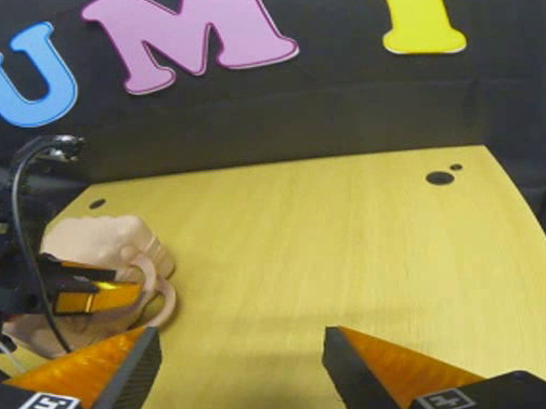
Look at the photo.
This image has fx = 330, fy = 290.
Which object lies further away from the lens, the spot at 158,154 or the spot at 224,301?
The spot at 158,154
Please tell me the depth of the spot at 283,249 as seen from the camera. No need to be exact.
Approx. 54 cm
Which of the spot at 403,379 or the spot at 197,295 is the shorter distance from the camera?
The spot at 403,379
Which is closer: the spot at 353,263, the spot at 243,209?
The spot at 353,263
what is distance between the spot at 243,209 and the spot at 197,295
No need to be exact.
Approx. 23 cm
